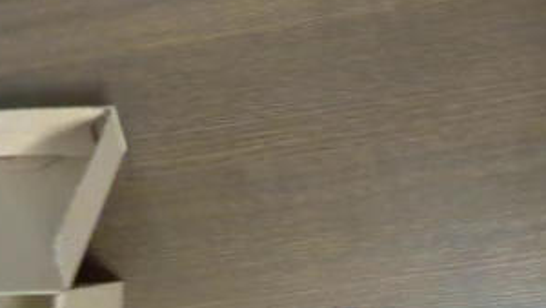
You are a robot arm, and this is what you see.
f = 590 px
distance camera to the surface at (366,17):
46.5 centimeters
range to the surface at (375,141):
45.0 centimeters
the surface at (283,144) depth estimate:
45.8 centimeters
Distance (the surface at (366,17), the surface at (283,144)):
12.2 centimeters
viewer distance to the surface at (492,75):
44.8 centimeters
